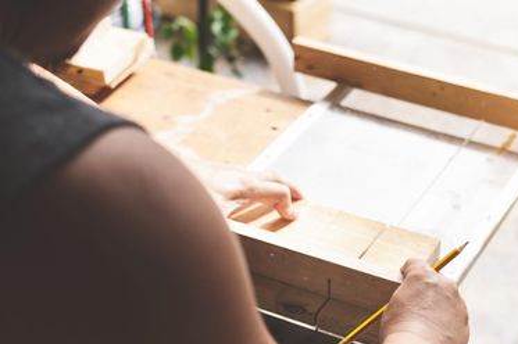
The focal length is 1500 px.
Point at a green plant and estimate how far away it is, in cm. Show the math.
Position in the image: (215, 42)
Opposite edges: (160, 32), (242, 47)
Size in the image = √((242 - 160)² + (47 - 32)²) = 83 px
Real size ≈ 19.8 cm
Depth = focal length × real size / size in the image = 1500 × 19.8 / 83 = 357.8 cm
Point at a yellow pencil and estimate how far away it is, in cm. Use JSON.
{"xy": [385, 307], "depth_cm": 164.8}
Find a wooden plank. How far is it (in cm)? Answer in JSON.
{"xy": [424, 89], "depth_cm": 206.6}
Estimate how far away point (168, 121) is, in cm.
204.5
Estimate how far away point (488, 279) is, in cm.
294.5
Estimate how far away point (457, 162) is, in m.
1.995
